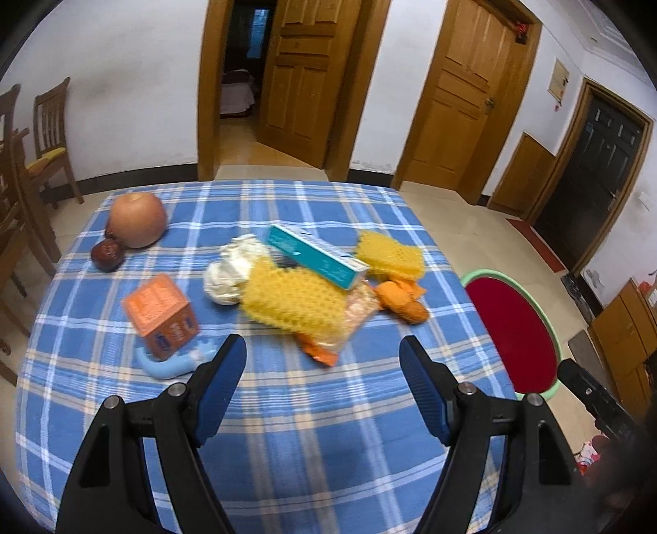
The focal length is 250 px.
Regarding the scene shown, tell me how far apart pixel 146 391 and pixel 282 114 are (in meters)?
2.10

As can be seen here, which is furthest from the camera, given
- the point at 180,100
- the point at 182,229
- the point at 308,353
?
the point at 180,100

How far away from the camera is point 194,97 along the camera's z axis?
1.01 metres

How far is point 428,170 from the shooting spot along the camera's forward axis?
6.286 ft

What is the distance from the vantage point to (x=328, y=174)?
1678 mm

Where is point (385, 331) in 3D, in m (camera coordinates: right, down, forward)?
(0.058, 0.057, 0.235)

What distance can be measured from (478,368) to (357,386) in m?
0.14

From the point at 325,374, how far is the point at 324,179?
5.401 feet

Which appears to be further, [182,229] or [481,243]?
[481,243]

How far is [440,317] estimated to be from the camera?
257 millimetres

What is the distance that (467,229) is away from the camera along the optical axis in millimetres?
1629

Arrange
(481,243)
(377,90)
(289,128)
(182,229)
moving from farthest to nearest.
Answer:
(289,128) > (481,243) > (377,90) > (182,229)

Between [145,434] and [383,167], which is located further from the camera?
[383,167]

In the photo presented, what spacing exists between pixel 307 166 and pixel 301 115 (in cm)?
41.8

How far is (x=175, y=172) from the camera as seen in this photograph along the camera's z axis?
1315 mm

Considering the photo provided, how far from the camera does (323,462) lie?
0.14 meters

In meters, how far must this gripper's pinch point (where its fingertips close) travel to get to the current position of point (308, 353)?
0.08

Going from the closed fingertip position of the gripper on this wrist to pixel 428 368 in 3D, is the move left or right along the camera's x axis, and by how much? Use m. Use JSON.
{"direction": "right", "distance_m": 0.039}

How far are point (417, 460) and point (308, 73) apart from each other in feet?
6.58

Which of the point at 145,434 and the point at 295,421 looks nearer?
the point at 145,434

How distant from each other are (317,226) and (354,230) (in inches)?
1.98

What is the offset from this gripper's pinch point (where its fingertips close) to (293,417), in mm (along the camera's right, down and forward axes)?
(-24, 74, 35)

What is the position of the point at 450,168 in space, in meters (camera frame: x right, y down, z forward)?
(1.115, -0.928, 1.927)

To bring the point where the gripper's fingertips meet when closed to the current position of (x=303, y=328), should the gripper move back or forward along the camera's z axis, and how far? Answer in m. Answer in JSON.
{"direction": "forward", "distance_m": 0.050}

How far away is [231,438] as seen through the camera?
0.14 meters

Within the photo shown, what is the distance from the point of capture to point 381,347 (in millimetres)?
222

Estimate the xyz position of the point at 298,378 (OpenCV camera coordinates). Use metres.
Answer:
(-0.022, 0.085, 0.189)
